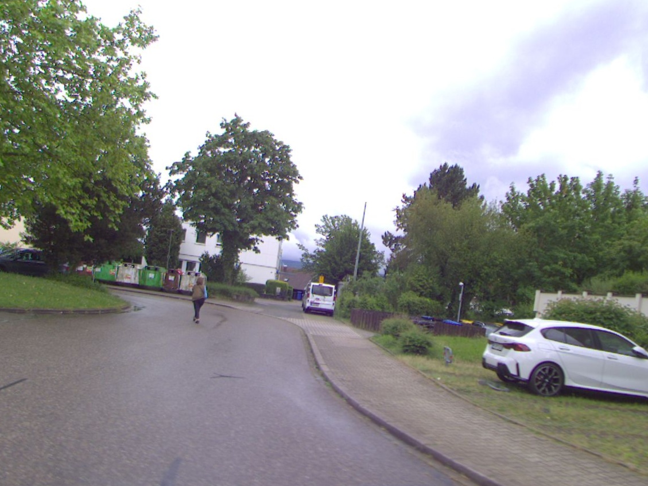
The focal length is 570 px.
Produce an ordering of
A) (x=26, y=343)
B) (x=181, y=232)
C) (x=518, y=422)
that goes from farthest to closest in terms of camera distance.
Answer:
(x=181, y=232) → (x=26, y=343) → (x=518, y=422)

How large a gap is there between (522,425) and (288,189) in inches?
1411

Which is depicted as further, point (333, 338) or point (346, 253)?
point (346, 253)

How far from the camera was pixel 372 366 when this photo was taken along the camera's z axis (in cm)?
1295

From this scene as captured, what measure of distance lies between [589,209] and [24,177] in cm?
4092

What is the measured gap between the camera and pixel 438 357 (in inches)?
600

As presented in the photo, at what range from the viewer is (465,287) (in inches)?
1562

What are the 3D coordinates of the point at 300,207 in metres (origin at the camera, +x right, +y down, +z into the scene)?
(-1.80, -2.58, 43.87)

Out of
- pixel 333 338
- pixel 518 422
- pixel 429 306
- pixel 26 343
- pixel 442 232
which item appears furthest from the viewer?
pixel 442 232

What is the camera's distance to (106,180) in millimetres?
24847

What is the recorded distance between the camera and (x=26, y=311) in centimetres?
1541

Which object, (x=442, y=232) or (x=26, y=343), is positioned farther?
(x=442, y=232)

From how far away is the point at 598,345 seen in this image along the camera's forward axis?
1098cm

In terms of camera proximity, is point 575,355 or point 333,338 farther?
point 333,338

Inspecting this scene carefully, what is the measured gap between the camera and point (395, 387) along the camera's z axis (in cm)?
1031

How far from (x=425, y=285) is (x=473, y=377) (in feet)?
84.1

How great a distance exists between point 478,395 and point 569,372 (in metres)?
1.94

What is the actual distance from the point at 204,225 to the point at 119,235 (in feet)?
48.3

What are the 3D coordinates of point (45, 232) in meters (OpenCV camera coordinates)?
(-11.63, -0.42, 23.64)

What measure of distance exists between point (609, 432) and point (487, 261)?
32063mm

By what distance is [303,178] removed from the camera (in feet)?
141

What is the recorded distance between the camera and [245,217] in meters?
40.5

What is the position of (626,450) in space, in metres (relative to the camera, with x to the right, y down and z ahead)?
(3.69, 2.44, 6.76)
